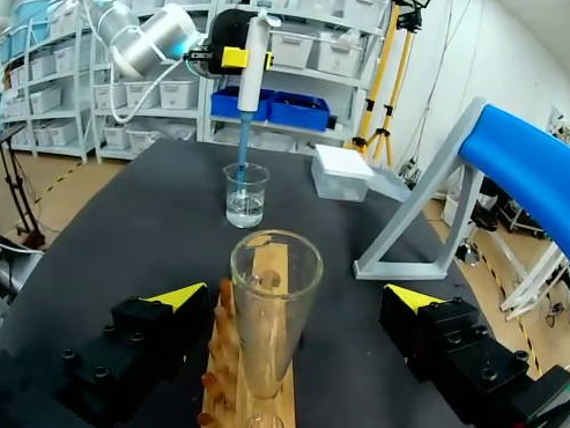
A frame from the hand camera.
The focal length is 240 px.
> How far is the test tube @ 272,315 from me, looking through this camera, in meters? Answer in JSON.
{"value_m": 0.07}
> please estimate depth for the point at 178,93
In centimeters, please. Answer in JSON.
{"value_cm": 155}
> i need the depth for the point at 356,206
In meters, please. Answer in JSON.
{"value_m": 0.47}
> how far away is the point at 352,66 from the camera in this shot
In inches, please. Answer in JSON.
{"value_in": 54}
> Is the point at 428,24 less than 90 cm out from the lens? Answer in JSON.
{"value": false}
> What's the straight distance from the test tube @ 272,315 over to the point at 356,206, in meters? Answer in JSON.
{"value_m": 0.43}
